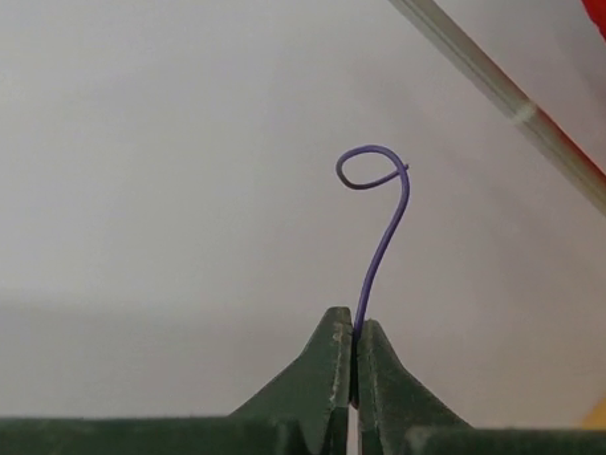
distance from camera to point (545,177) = 577 mm
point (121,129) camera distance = 536 mm
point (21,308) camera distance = 564 mm
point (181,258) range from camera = 567 mm
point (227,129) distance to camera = 544 mm
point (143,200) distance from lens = 552 mm
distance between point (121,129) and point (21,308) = 196 mm
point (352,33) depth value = 534 mm
